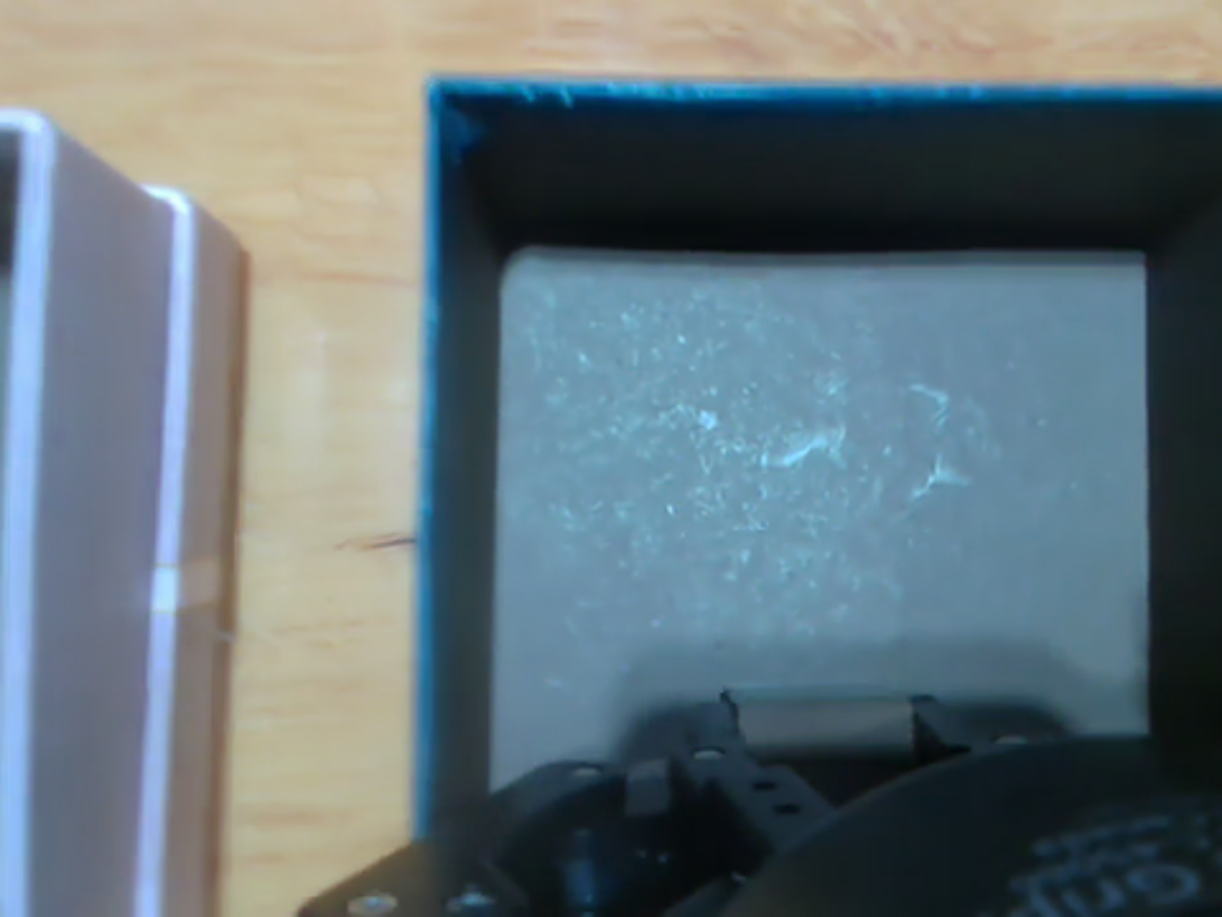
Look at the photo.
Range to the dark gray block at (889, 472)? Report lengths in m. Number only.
0.252

